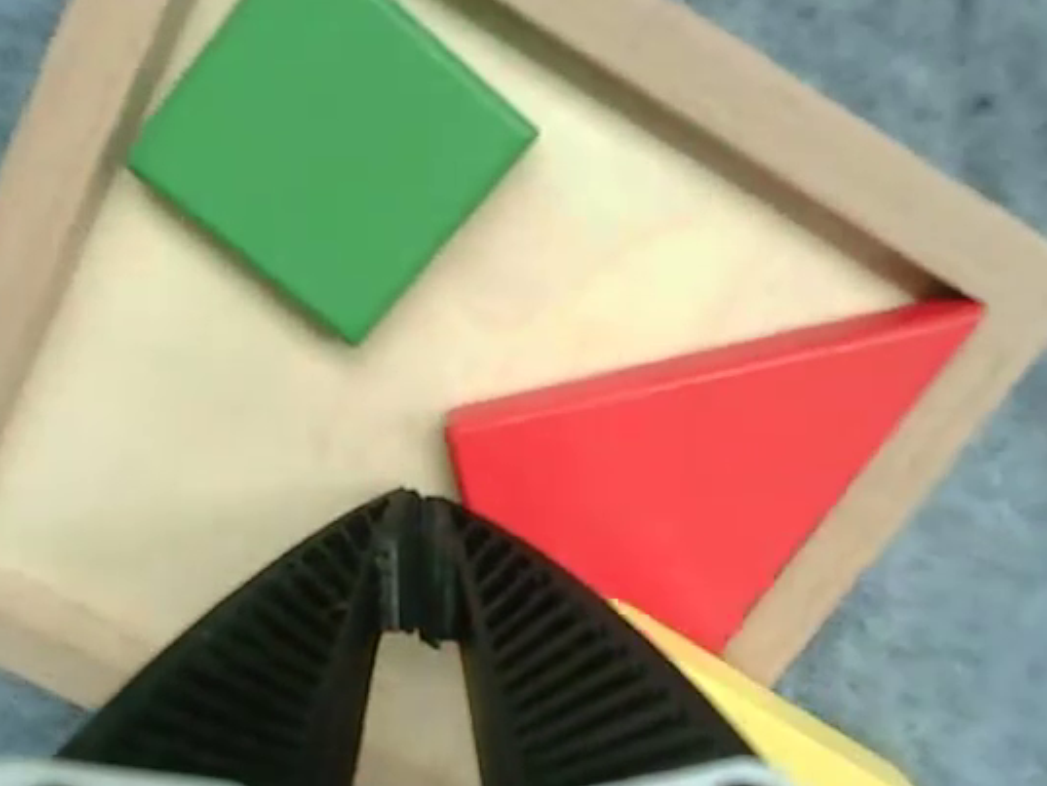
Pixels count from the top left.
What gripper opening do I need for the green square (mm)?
34 mm

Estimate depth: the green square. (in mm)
101 mm

